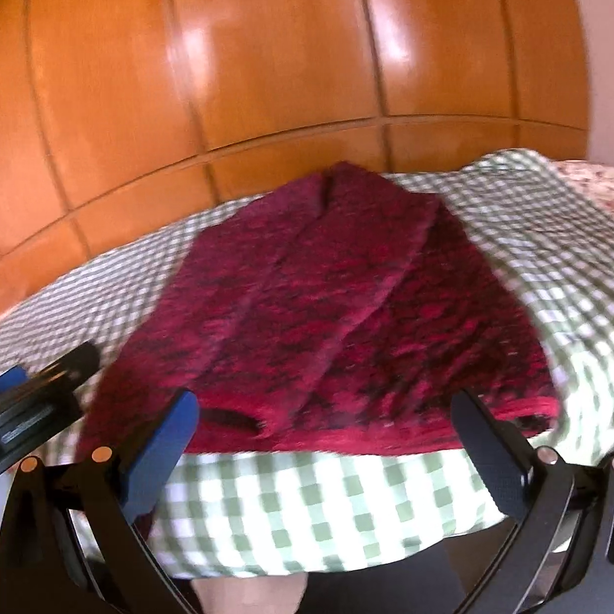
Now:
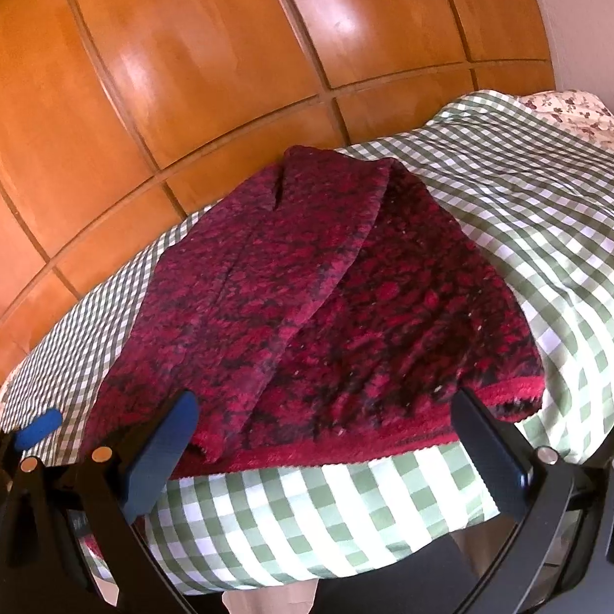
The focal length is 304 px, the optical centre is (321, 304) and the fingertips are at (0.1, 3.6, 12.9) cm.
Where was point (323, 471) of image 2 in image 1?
[354, 463]
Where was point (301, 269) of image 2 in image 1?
[354, 276]
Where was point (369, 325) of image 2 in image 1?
[413, 337]
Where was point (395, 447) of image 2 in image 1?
[431, 444]
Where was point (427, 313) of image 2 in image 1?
[465, 335]
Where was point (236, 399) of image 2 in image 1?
[301, 379]
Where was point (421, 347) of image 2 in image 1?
[460, 363]
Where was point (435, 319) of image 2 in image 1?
[473, 342]
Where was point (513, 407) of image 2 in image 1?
[533, 421]
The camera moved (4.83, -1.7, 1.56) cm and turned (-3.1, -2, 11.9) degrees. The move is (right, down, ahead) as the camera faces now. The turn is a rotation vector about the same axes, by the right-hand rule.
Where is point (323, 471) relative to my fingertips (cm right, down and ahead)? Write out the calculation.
Match in image 1: (354, 463)
Lens distortion: too large to triangulate
Depth by eye ≈ 16.5 cm
Right of the camera ≈ 0.1 cm
Down from the camera ≈ 10.2 cm
From the fingertips = (right, down, depth) − fingertips = (0.1, 10.2, 16.5) − (0.1, 3.6, 12.9) = (0.0, 6.6, 3.6) cm
Between the fingers? no
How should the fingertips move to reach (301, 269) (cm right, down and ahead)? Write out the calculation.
Match in image 1: (354, 276)
Lens distortion: small
Corrected for the turn = (354, 276) rotated by (3.1, 2, -11.9) degrees = (357, 252)
Parallax in x = 357 − 301 = 56 px
Pixels from centre = 357 − 321 = 36 px
Depth = (focal length × move right − pixels from centre × move ahead) / parallax = (304 × 4.83 − 36 × 1.56) / 56 = (1468.32 − 56.16) / 56 = 1412.16 / 56 = 25.2 cm
Right of the camera = (x − centre x) × depth / focal length = (301 − 321) × 25.2 / 304 = -1.7 cm
Down from the camera = (y − centre y) × depth / focal length = (269 − 304) × 25.2 / 304 = -2.9 cm
From the fingertips = (right, down, depth) − fingertips = (-1.7, -2.9, 25.2) − (0.1, 3.6, 12.9) = (-1.8, -6.5, 12.3) cm
Between the fingers? no
